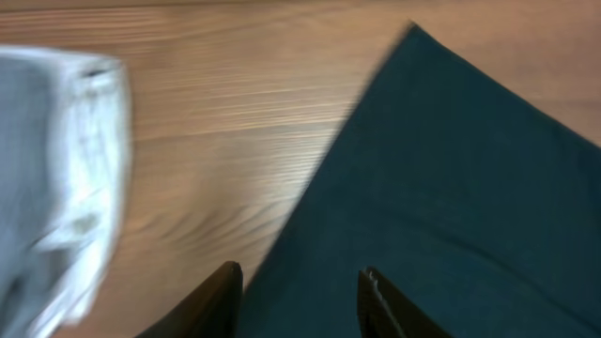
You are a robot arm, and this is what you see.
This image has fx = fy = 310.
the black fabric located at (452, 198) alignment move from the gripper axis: right 19 cm and down 13 cm
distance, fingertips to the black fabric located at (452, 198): 34 cm
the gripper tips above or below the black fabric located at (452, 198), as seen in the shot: below
